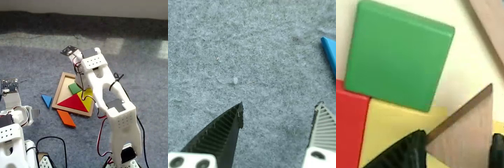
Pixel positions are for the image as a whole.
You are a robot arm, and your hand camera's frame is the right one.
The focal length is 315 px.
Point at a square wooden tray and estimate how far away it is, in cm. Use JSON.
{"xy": [503, 33], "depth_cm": 11.3}
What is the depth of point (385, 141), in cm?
13.5
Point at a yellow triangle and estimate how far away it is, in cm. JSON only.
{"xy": [388, 135], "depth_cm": 13.3}
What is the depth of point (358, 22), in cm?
11.1
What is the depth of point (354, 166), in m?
0.141
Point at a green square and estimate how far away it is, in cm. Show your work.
Location: (399, 55)
Opposite edges: (350, 43), (442, 70)
Size in the image = √((442 - 350)² + (70 - 43)²) = 96 px
True size ≈ 3.5 cm
Distance from the camera = focal length · true size / size in the image = 315 · 3.5 / 96 = 11.5 cm
